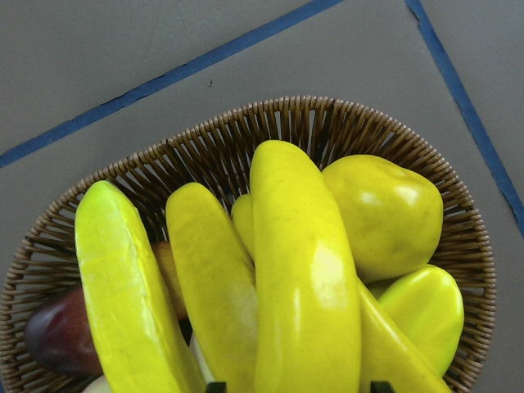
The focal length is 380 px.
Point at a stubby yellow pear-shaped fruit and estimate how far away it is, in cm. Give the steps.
Pixel: (391, 209)
Edges: (371, 156), (412, 270)
Span in pixels = √((412 - 371)² + (270 - 156)²) = 121 px
Actual span ≈ 6.7 cm
Depth = focal length × actual span / span in pixels = 380 × 6.7 / 121 = 21.0 cm
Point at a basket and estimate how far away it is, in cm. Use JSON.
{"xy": [211, 153], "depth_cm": 25.1}
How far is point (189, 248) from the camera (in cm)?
20.2
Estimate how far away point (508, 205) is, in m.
0.266
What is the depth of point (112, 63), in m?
0.286
